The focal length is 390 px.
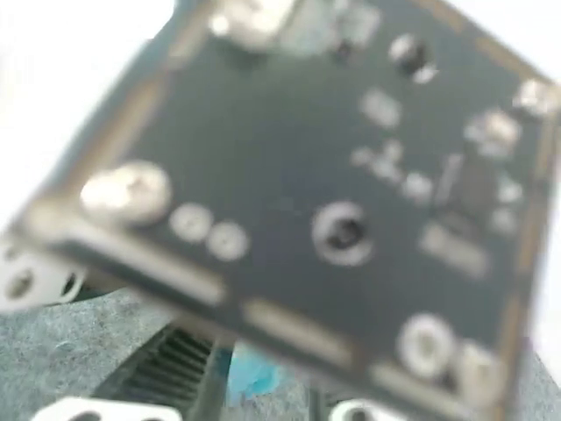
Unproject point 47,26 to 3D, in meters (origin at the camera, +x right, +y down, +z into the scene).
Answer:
(-0.211, -0.163, 0.347)

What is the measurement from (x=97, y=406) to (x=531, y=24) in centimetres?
44.8

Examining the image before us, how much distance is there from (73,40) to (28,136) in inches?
4.26

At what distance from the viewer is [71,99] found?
0.33 m

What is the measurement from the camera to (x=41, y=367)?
0.24 meters

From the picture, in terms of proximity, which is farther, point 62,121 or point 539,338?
point 539,338

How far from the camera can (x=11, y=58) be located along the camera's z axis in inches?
12.61

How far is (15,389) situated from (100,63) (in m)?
0.27

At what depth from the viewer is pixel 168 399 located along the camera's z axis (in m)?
0.08

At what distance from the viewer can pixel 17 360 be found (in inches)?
9.34

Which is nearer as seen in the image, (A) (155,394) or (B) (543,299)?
(A) (155,394)

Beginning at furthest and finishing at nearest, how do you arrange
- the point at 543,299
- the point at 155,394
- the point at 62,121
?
the point at 543,299, the point at 62,121, the point at 155,394

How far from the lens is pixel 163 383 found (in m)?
0.08

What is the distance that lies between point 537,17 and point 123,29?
390 mm

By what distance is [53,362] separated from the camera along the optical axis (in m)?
0.24

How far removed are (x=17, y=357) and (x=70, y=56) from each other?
24.8cm

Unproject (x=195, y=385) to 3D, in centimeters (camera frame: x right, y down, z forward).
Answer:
(-1.9, 3.6, 8.3)

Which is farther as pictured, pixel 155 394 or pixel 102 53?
pixel 102 53

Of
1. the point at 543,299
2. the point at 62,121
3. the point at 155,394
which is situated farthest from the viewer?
the point at 543,299

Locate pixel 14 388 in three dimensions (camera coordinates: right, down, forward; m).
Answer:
(-0.161, 0.104, 0.231)

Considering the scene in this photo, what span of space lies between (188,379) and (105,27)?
0.39 metres

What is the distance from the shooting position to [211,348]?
0.10 m

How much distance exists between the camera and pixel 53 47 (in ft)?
1.12
